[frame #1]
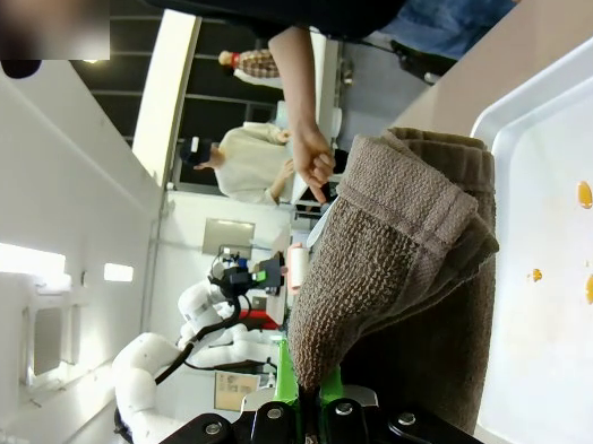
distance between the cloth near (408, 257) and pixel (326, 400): 0.04 m
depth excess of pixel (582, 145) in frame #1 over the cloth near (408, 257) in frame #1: 0.18 m
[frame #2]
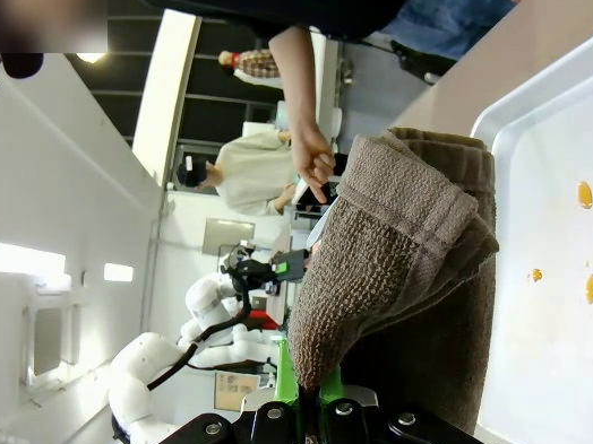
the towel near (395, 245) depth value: 0.11 m
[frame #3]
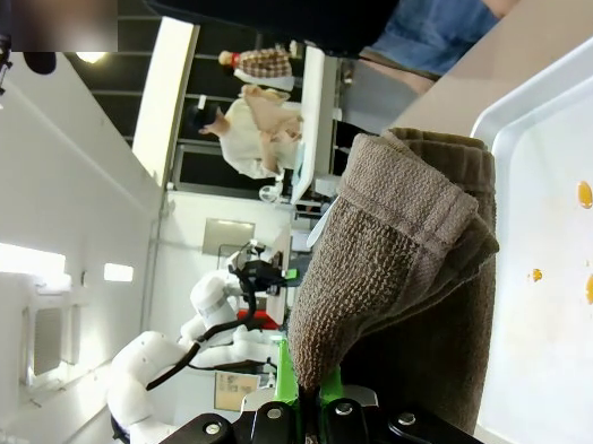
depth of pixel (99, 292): 3.68 m
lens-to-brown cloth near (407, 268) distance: 0.11 m
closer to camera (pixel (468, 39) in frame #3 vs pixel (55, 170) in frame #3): pixel (468, 39) in frame #3
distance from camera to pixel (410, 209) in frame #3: 0.11 m
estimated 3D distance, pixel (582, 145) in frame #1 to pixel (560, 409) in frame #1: 0.22 m
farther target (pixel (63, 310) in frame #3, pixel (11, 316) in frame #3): pixel (63, 310) in frame #3
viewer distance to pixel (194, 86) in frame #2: 5.77 m
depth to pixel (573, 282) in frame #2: 0.29 m
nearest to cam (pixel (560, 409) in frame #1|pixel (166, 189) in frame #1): pixel (560, 409) in frame #1
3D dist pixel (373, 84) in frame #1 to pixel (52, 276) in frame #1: 3.22 m
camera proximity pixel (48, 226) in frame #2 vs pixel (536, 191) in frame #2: pixel (536, 191) in frame #2
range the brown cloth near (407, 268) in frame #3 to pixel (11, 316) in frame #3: 2.80 m
